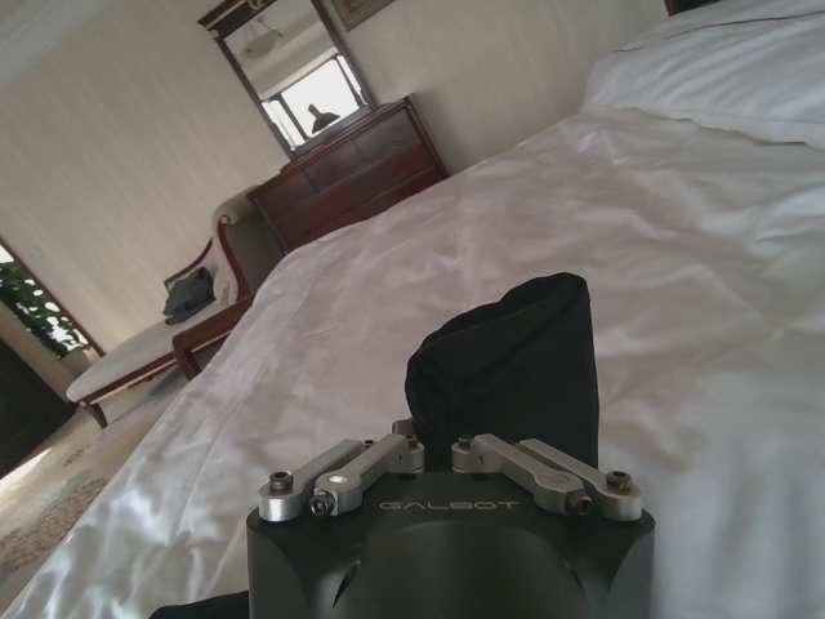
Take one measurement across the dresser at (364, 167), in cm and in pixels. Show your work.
True span ~ 111.0 cm
Edge pixels: (267, 220), (425, 135)
Apparent span = sqrt((425 - 267)**2 + (220 - 135)**2) = 179 px
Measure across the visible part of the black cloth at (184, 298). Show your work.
True span ~ 39.4 cm
Edge pixels: (164, 312), (212, 280)
Apparent span = sqrt((212 - 164)**2 + (312 - 280)**2) = 58 px
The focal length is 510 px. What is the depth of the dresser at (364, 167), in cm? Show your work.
Distance = focal length * true span / apparent span = 510 * 111.0 / 179 = 316.3 cm
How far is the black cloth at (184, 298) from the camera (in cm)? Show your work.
Distance = focal length * true span / apparent span = 510 * 39.4 / 58 = 346.4 cm
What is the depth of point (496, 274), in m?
0.728
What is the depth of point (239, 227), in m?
3.127
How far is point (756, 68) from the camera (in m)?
0.708
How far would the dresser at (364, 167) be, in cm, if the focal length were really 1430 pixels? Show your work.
Distance = focal length * true span / apparent span = 1430 * 111.0 / 179 = 886.8 cm
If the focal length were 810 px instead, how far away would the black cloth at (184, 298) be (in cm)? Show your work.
Distance = focal length * true span / apparent span = 810 * 39.4 / 58 = 550.2 cm
